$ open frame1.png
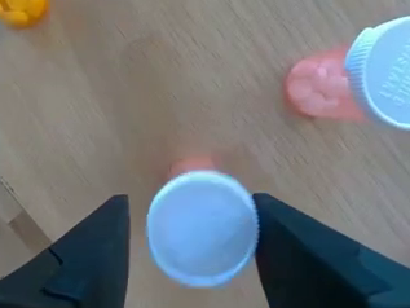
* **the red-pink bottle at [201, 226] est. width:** 1.0 in
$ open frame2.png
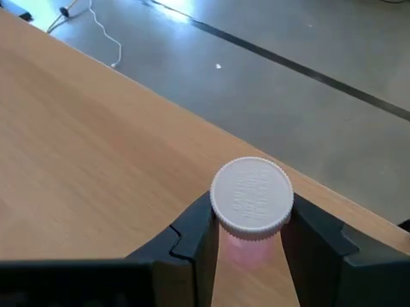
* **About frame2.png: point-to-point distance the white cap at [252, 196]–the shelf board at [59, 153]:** 5.8 in
